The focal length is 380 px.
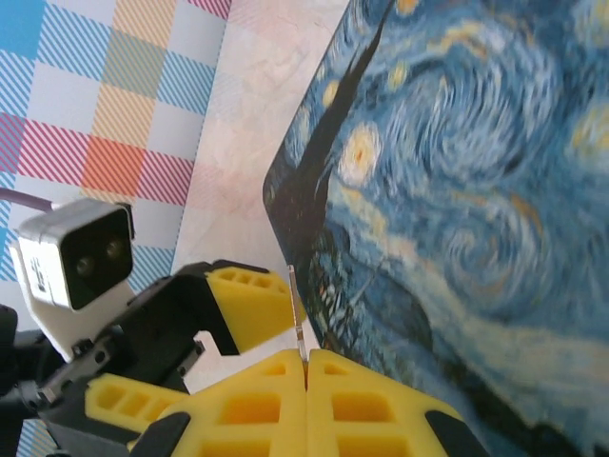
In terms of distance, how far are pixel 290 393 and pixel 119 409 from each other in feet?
0.350

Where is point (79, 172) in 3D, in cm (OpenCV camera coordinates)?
(-36.7, -9.5, 61.8)

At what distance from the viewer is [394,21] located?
13.1cm

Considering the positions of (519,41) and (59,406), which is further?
(59,406)

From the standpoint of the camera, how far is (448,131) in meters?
0.104

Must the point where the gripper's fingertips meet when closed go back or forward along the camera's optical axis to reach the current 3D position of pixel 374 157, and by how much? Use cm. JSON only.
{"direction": "forward", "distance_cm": 3.7}

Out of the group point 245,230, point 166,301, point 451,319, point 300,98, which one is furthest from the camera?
point 245,230

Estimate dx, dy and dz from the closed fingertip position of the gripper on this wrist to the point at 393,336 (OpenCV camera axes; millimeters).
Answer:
(26, -4, 17)

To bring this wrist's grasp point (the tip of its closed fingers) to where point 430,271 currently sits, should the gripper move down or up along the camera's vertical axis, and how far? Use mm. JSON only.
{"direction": "up", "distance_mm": 24}

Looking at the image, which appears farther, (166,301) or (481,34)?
(166,301)

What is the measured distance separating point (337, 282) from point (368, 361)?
0.100 feet

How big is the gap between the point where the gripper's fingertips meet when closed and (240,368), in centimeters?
29.1

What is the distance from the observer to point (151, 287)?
0.231 meters

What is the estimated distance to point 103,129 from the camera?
62.1 centimetres

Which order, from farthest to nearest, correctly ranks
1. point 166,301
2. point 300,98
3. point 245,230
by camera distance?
point 245,230
point 300,98
point 166,301

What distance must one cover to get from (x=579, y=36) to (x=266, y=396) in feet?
0.321

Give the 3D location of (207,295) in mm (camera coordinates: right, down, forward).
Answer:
(-56, 40, 228)

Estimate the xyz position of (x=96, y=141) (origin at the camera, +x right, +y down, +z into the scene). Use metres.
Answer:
(-0.340, -0.148, 0.620)

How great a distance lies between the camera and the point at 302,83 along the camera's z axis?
34.9 cm

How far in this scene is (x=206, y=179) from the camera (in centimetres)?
55.8

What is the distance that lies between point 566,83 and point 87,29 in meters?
0.696

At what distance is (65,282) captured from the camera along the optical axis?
15.9 centimetres

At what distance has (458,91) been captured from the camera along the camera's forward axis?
0.337ft

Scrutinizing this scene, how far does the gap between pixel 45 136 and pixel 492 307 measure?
68.9cm

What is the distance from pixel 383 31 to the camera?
0.135 m

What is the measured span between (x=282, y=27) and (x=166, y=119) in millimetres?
337

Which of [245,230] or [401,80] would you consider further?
[245,230]
